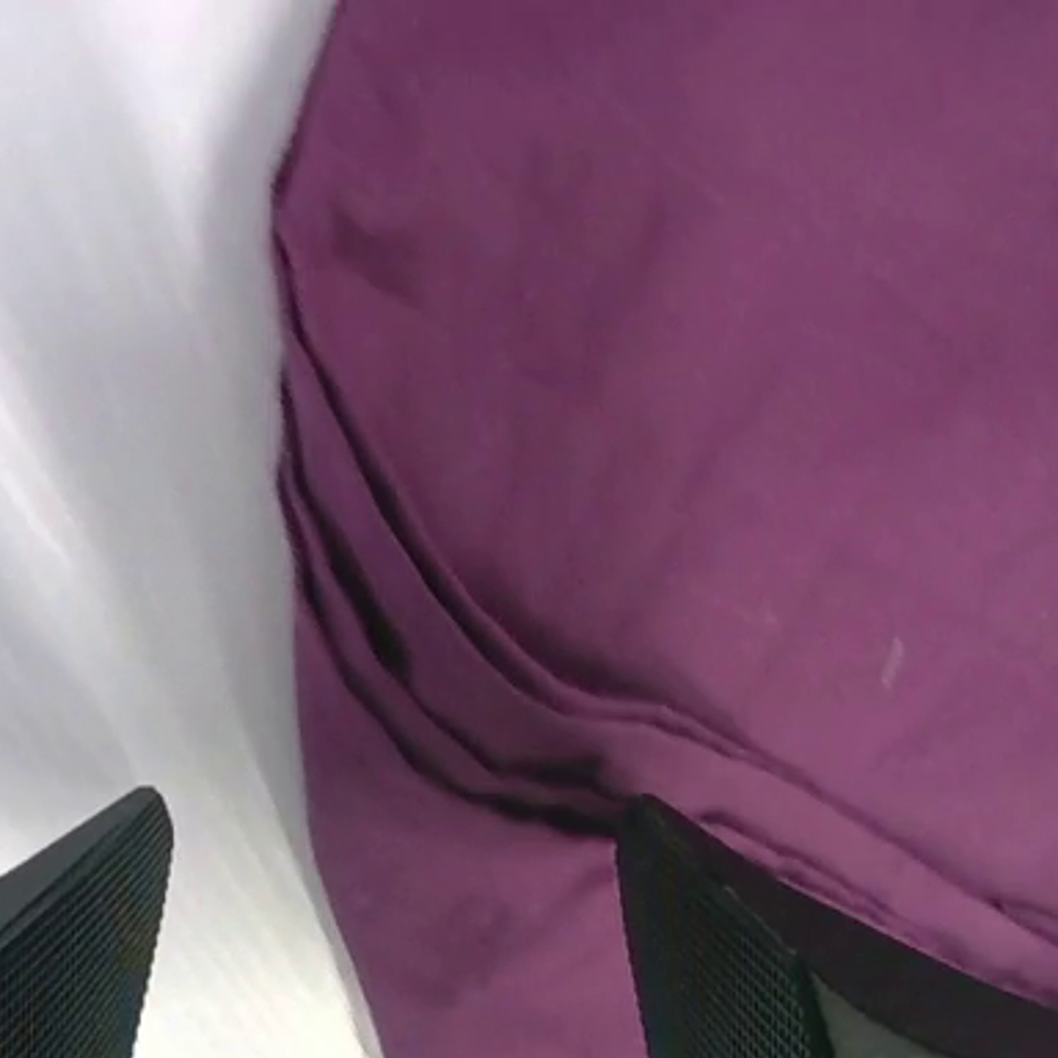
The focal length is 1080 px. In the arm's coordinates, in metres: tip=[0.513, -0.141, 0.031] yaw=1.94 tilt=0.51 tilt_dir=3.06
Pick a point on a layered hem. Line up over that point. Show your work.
Layered hem: at (409, 648)
Where the gripper would land: (370, 772)
Offset right in the picture ~ 0.006 m
Offset up in the picture ~ 0.019 m
Picture right, in the arm's axes = (cos(yaw), sin(yaw)) = (cos(1.94), sin(1.94)) = (-0.361, 0.933)
Picture up, in the arm's axes = (-sin(yaw), cos(yaw)) = (-0.933, -0.361)
Move = offset right * picture right + offset up * picture up = 0.006 * (-0.361, 0.933) + 0.019 * (-0.933, -0.361) = (-0.020, -0.001) m
Goal = tip + move = (0.513, -0.141) + (-0.020, -0.001) = (0.493, -0.142) m
Length of the move = sqrt((-0.020)**2 + (-0.001)**2) = 0.02002 m
Already lined up (within 0.02 m)? 0.02002 >= 0.02, so no
